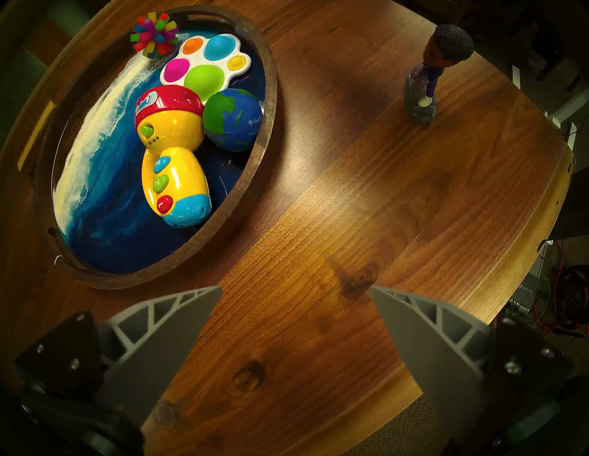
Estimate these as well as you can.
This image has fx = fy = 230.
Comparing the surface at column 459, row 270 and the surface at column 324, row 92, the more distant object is the surface at column 324, row 92.
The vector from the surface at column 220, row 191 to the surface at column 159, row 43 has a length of 25 cm.
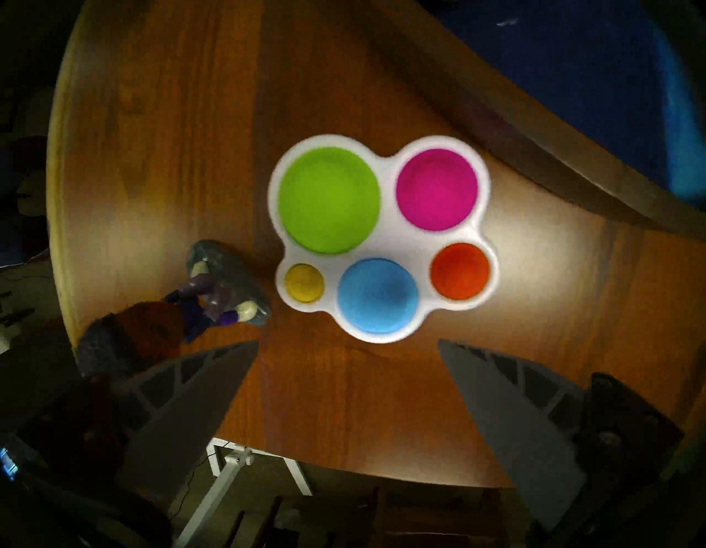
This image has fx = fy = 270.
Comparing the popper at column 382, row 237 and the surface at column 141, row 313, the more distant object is the popper at column 382, row 237.
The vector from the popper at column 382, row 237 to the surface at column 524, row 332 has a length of 11 cm.
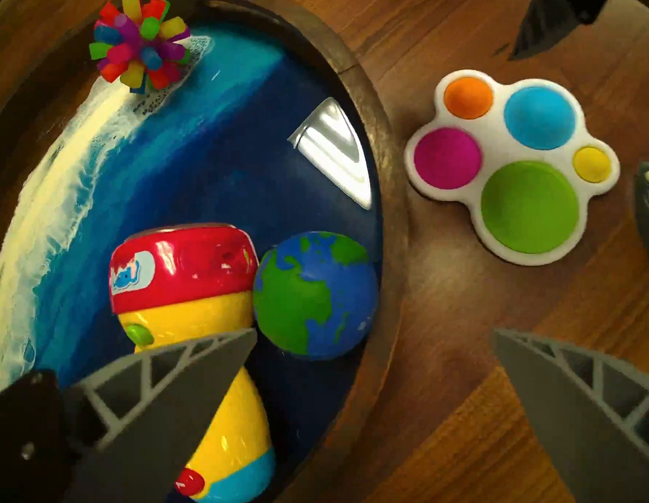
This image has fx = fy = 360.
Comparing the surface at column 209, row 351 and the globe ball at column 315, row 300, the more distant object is the globe ball at column 315, row 300.
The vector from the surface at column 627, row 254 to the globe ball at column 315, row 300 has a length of 20 cm.
